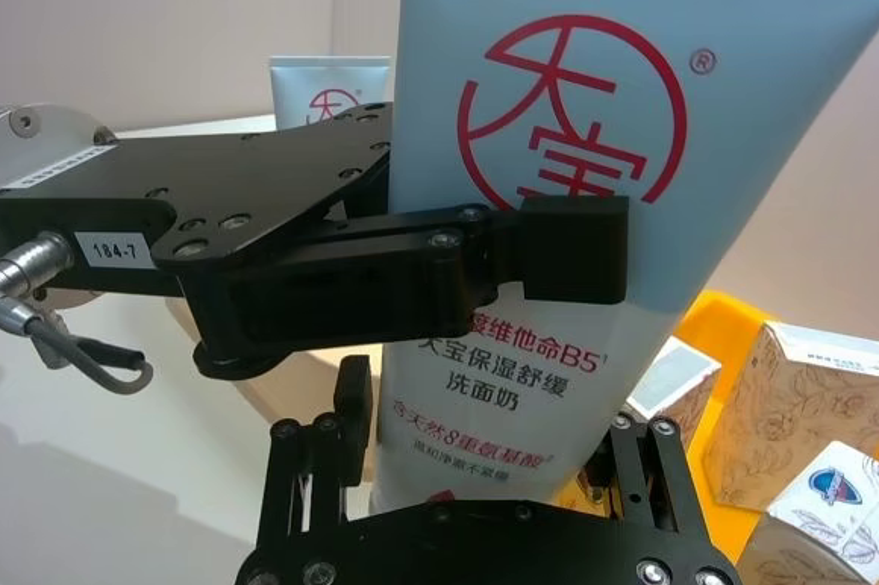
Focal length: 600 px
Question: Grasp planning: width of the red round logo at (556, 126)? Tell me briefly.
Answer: Maybe 3.5 cm.

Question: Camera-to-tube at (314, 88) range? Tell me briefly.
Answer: 35.6 cm from the camera.

